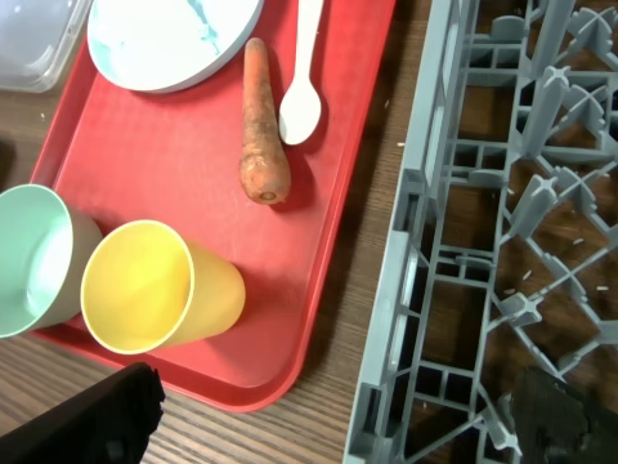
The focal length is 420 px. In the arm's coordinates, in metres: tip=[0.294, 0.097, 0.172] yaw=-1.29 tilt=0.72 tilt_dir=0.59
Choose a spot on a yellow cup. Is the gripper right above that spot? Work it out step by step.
Yellow cup: pixel (157, 290)
Going straight down, the gripper lands at: (385, 363)
Error right in the image ≈ -0.167 m
Error up in the image ≈ 0.041 m
Image right, in the arm's axes = (cos(yaw), sin(yaw)) = (cos(-1.29), sin(-1.29)) = (0.277, -0.961)
Image up, in the arm's axes = (-sin(yaw), cos(yaw)) = (0.961, 0.277)
Move = error right × image right + error up × image up = -0.167 × (0.277, -0.961) + 0.041 × (0.961, 0.277) = (-0.007, 0.172) m
Target = tip + move = (0.294, 0.097) + (-0.007, 0.172) = (0.287, 0.269) m
Distance to move = √((-0.007)² + 0.172²) = 0.172 m
Lined up (within 0.02 m)? 0.172 ≥ 0.02, so no
